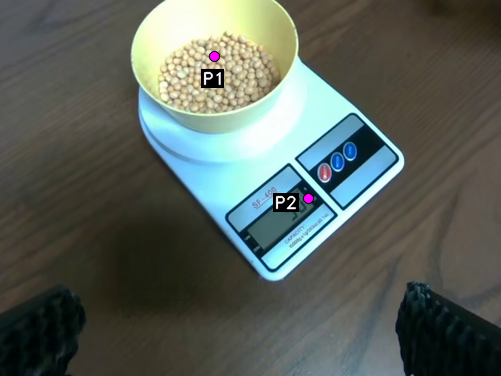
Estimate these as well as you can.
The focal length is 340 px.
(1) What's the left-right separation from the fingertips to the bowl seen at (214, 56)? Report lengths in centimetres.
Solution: 2.3cm left
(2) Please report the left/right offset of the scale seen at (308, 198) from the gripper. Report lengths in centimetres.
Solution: 5.1cm right
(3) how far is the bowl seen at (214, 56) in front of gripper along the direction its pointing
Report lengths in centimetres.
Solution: 22.6cm
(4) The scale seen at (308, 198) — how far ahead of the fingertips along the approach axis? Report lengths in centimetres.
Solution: 16.0cm
